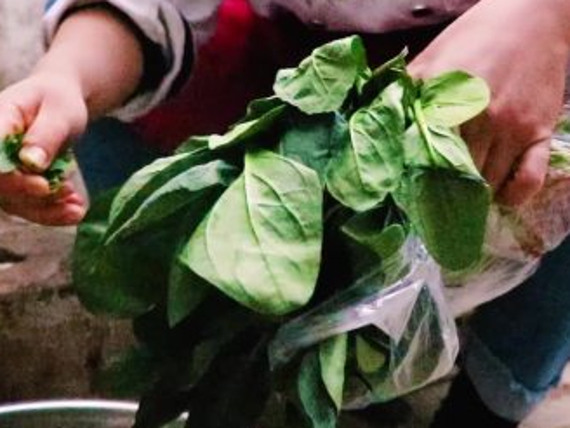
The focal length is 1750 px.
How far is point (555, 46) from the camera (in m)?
1.094
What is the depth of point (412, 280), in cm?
106.2
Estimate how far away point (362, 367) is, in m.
1.046
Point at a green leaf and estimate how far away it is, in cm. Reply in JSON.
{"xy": [263, 235], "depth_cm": 99.6}
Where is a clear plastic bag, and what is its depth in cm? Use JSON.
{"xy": [437, 296], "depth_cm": 109.7}
